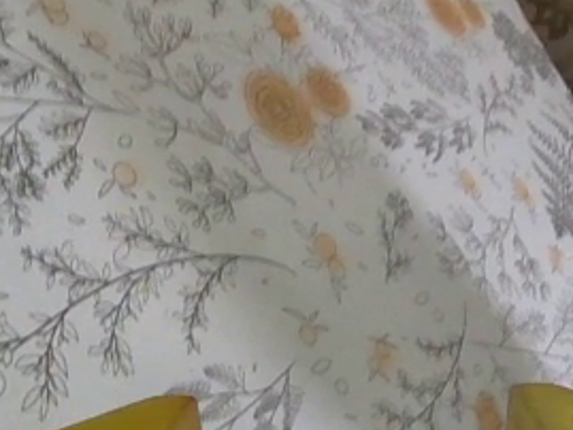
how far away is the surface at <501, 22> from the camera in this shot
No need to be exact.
Depth: 59 centimeters.
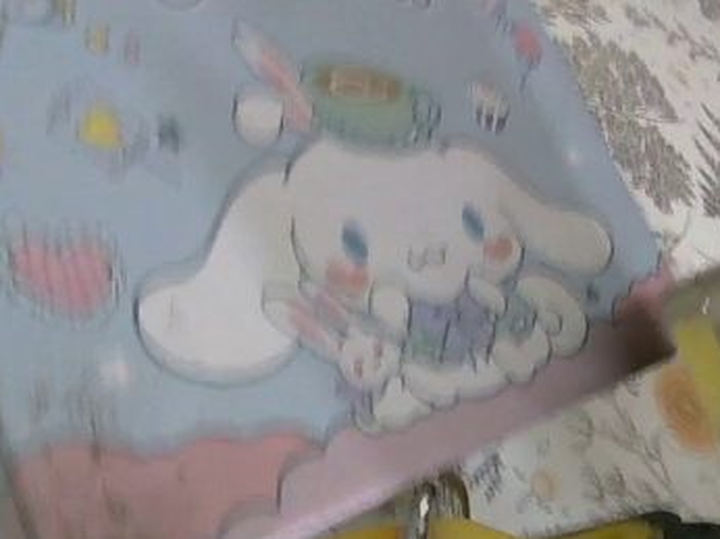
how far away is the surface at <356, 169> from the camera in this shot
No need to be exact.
Depth: 17 centimeters.
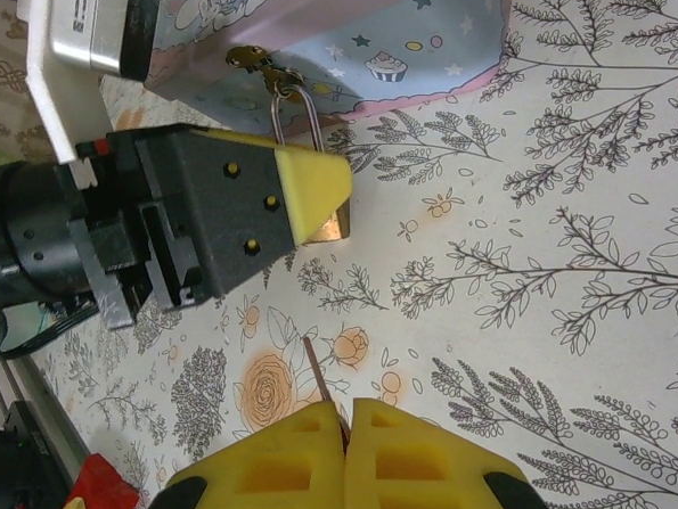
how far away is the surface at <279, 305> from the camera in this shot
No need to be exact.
Depth: 23 centimeters.
